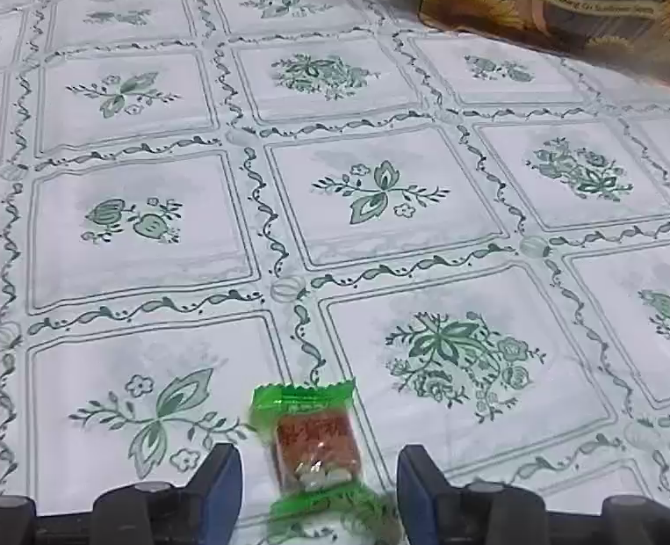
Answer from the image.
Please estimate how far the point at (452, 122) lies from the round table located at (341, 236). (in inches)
3.8

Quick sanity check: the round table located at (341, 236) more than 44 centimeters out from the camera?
No

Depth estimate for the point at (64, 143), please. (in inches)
10.5

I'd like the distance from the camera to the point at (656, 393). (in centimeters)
21.0

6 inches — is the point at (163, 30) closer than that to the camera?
No

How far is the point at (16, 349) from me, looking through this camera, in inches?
7.8

